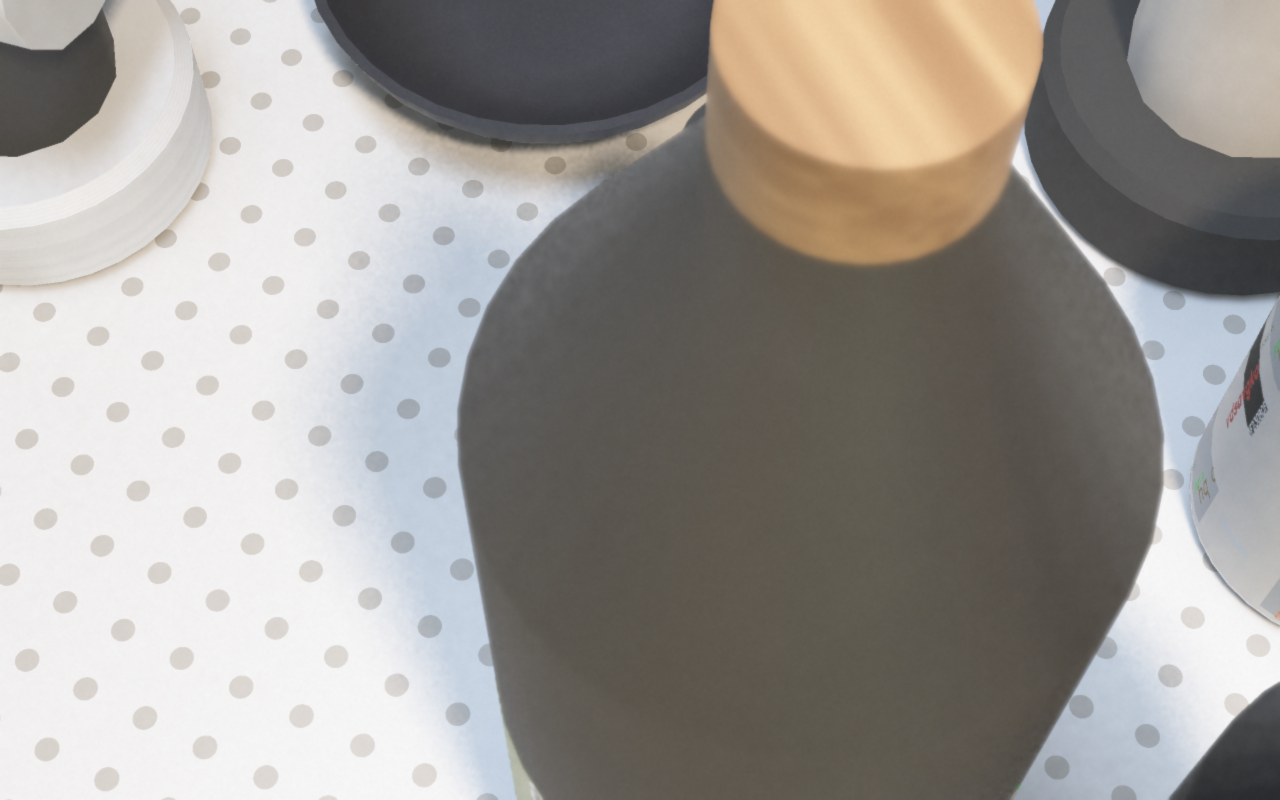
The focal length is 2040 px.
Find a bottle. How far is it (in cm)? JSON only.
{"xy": [809, 434], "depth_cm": 20.8}
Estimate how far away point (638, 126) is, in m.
0.52
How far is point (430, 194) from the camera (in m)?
0.55
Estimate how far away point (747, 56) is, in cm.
18.3
